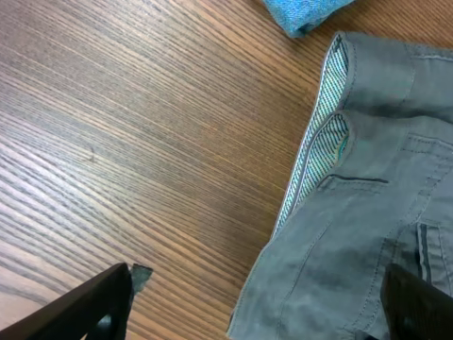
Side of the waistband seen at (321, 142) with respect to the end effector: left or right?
right
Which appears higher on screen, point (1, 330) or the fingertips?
the fingertips
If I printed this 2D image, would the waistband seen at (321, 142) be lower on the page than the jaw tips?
no
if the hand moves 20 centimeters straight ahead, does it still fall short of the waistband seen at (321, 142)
no
